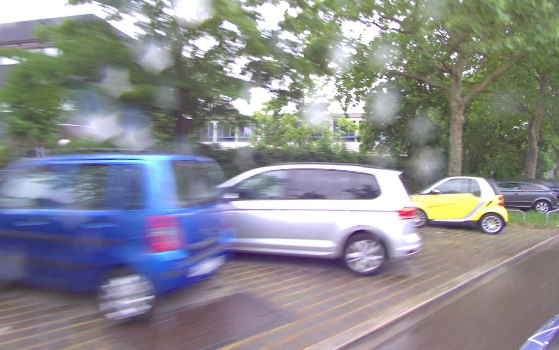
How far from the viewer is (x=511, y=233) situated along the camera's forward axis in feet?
28.7

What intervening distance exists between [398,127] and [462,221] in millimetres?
13732

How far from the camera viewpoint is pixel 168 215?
311cm

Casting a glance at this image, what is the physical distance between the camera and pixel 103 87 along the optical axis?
6849 millimetres

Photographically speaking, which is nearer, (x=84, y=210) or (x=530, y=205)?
(x=84, y=210)

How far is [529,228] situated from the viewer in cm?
974

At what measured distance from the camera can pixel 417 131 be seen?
1832 centimetres

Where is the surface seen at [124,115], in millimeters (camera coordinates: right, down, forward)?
(-4190, -1548, 8805)

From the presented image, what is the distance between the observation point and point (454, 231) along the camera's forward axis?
28.7 feet

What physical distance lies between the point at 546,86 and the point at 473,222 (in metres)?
16.2

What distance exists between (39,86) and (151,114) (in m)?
2.50

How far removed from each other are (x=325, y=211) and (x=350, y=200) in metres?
0.41

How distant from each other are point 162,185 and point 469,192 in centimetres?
873

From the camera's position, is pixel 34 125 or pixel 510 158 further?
pixel 510 158

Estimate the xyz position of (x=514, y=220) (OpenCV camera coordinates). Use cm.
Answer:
(762, 143, 1067)

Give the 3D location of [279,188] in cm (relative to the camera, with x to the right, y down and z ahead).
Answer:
(0, 21, 521)

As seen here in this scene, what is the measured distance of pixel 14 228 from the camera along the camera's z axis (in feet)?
11.5

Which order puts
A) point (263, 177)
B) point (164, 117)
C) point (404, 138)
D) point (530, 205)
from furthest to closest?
point (404, 138)
point (530, 205)
point (164, 117)
point (263, 177)

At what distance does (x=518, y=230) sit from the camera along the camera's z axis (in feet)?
30.6

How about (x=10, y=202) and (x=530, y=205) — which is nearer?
(x=10, y=202)

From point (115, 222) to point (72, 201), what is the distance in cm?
71

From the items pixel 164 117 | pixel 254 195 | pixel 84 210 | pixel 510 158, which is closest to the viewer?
pixel 84 210

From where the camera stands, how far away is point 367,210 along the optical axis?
16.0 feet
